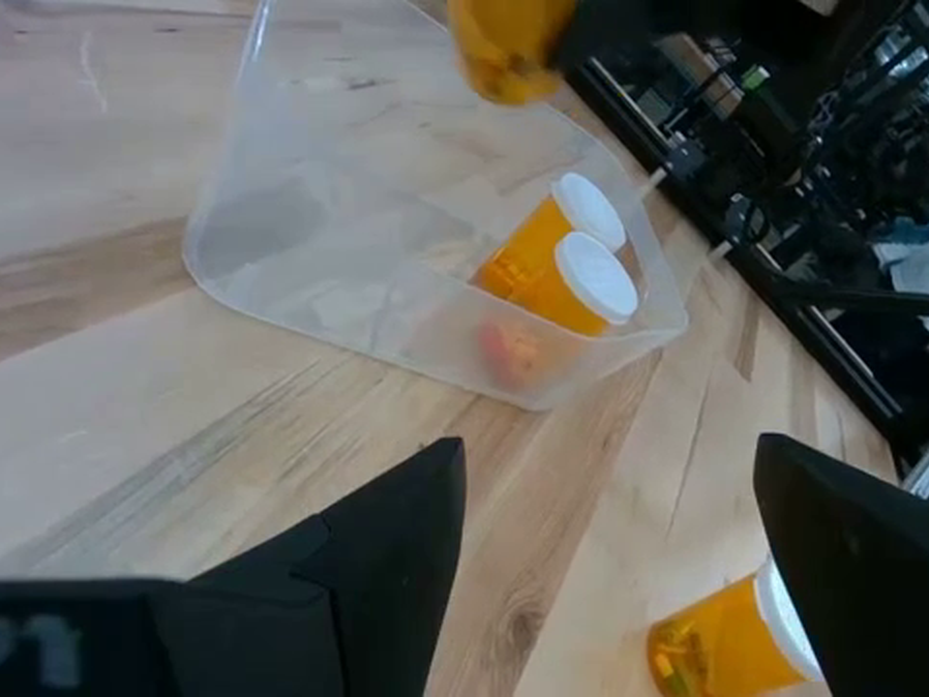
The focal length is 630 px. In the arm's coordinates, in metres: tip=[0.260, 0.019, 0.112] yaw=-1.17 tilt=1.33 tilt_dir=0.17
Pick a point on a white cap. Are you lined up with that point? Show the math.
White cap: pixel (591, 270)
Where the gripper would land if lowered vertically: (292, 683)
Error right in the picture ≈ 0.042 m
Error up in the picture ≈ 0.160 m
Picture right, in the arm's axes = (cos(yaw), sin(yaw)) = (cos(-1.17), sin(-1.17)) = (0.390, -0.921)
Picture up, in the arm's axes = (-sin(yaw), cos(yaw)) = (0.921, 0.390)
Move = error right × picture right + error up × picture up = 0.042 × (0.390, -0.921) + 0.160 × (0.921, 0.390) = (0.164, 0.024) m
Target = tip + move = (0.260, 0.019) + (0.164, 0.024) = (0.424, 0.043) m
Length of the move = √(0.164² + 0.024²) = 0.166 m
Lined up (within 0.02 m)? 0.166 ≥ 0.02, so no
